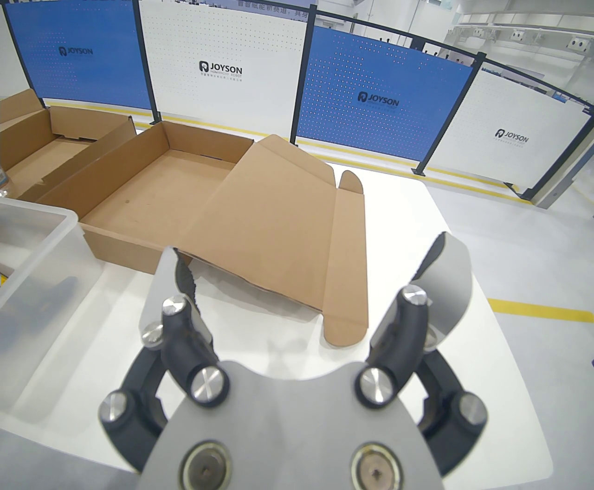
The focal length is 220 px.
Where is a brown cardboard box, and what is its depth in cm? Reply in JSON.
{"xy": [262, 211], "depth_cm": 34.9}
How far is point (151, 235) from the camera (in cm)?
34.1
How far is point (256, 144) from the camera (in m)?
0.460
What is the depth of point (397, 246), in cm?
41.6
